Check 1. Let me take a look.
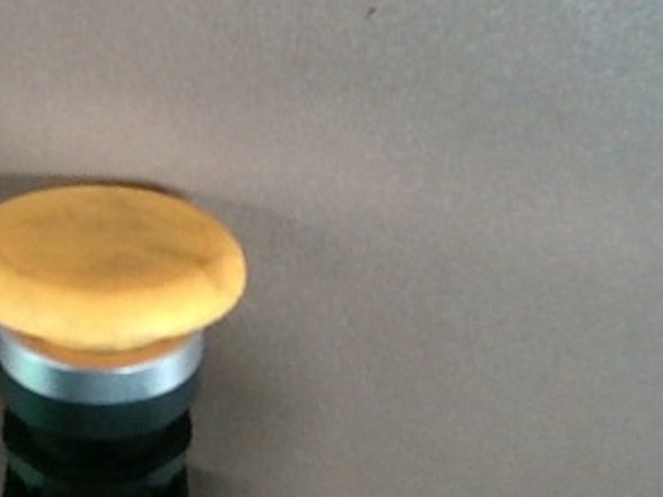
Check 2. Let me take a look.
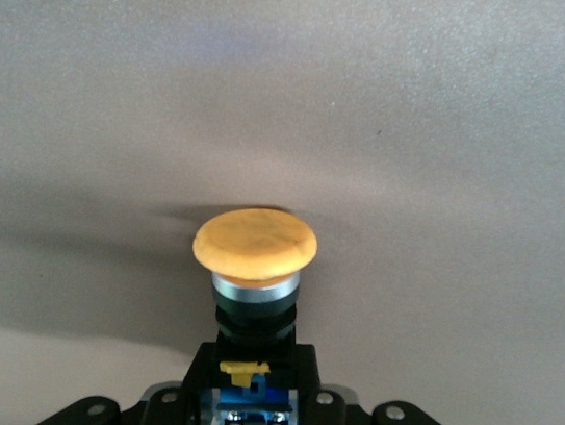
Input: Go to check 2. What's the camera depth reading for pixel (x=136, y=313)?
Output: It's about 156 mm away.
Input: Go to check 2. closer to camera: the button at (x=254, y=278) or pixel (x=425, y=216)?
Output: The button at (x=254, y=278) is closest.
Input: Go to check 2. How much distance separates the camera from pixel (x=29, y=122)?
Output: The depth is 124 mm.
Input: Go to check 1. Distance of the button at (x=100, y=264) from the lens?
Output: Close to 116 mm.
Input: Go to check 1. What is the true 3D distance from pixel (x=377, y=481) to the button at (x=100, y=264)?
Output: 75 mm or so.
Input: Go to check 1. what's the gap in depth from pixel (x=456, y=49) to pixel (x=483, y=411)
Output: Something like 30 mm.
